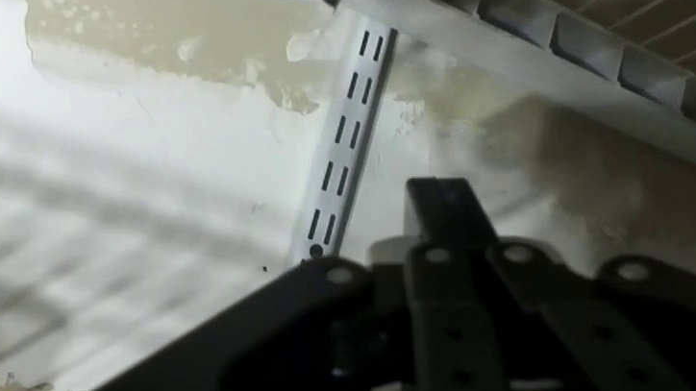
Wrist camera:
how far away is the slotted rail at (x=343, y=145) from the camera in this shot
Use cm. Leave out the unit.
45.6

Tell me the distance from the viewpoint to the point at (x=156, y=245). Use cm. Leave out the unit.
41.5

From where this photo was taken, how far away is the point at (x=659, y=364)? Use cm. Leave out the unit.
9.6

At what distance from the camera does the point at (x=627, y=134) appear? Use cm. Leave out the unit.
52.1

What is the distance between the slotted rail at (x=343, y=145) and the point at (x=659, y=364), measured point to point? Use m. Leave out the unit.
0.367

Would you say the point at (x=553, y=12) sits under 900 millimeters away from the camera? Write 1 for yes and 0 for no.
1

